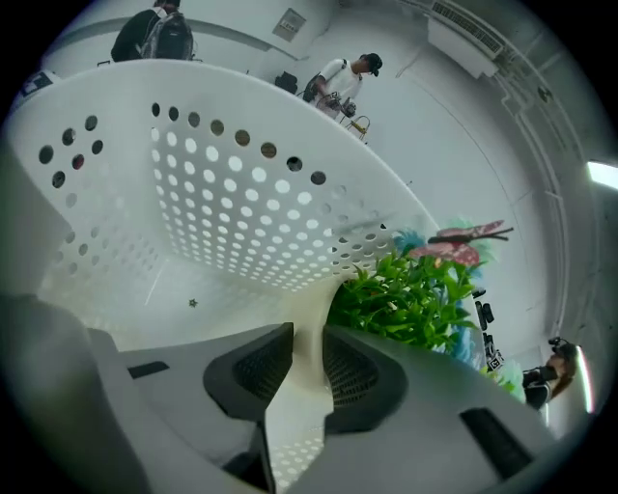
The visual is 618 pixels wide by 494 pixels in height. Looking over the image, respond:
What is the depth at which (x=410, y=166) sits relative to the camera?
1753 millimetres

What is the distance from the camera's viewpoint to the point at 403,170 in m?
1.847

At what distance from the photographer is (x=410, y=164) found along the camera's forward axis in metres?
1.740
